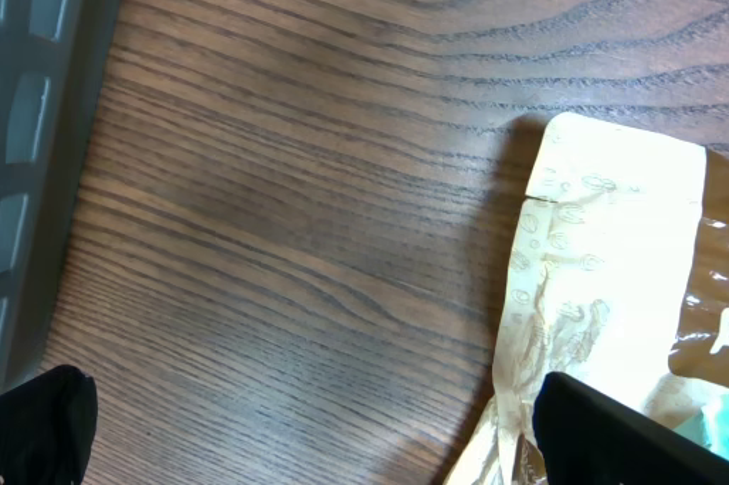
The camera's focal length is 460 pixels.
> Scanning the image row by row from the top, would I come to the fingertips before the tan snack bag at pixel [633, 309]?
No.
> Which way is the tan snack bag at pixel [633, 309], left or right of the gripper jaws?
Right.
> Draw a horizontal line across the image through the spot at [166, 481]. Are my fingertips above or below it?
Above.
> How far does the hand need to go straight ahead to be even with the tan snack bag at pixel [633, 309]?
Approx. 30 millimeters.
